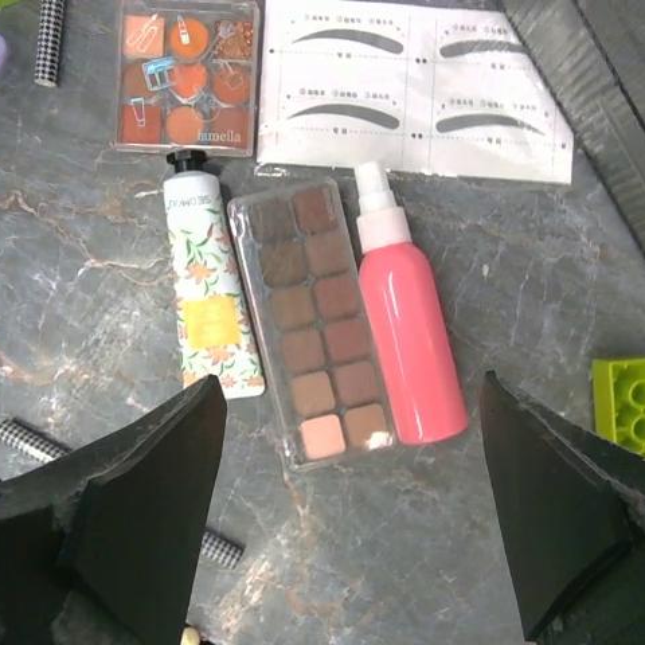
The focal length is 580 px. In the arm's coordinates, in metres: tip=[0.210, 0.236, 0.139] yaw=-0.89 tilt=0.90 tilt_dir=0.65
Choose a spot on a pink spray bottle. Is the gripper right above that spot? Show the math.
Pink spray bottle: at (397, 281)
Where the gripper would land: (344, 363)
Error right in the image ≈ 0.022 m
Error up in the image ≈ 0.037 m
Image right, in the arm's axes = (cos(yaw), sin(yaw)) = (cos(-0.89), sin(-0.89)) = (0.629, -0.777)
Image up, in the arm's axes = (-sin(yaw), cos(yaw)) = (0.777, 0.629)
Move = error right × image right + error up × image up = 0.022 × (0.629, -0.777) + 0.037 × (0.777, 0.629) = (0.043, 0.006) m
Goal = tip + move = (0.210, 0.236) + (0.043, 0.006) = (0.253, 0.242) m
Distance to move = √(0.043² + 0.006²) = 0.043 m
Lined up (within 0.02 m)? 0.043 ≥ 0.02, so no
